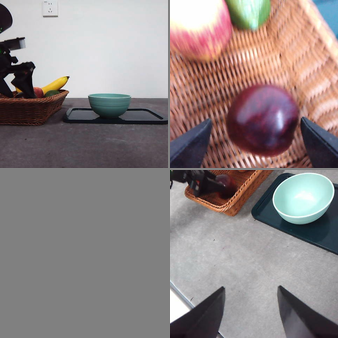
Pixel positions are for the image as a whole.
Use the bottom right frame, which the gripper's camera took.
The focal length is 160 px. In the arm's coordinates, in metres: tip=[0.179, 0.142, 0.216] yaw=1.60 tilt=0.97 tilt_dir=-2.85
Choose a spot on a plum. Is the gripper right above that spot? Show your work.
Plum: at (227, 182)
Going straight down, the gripper lands at: (289, 324)
Offset right in the picture ≈ -0.113 m
Offset up in the picture ≈ 0.353 m
Picture right, in the arm's axes = (cos(yaw), sin(yaw)) = (cos(1.60), sin(1.60)) = (-0.029, 1.000)
Picture up, in the arm's axes = (-sin(yaw), cos(yaw)) = (-1.000, -0.029)
Move = offset right × picture right + offset up × picture up = -0.113 × (-0.029, 1.000) + 0.353 × (-1.000, -0.029) = (-0.350, -0.123) m
Goal = tip + move = (0.179, 0.142) + (-0.350, -0.123) = (-0.171, 0.019) m
Length of the move = √((-0.350)² + (-0.123)²) = 0.371 m
Lined up (within 0.02 m)? 0.371 ≥ 0.02, so no
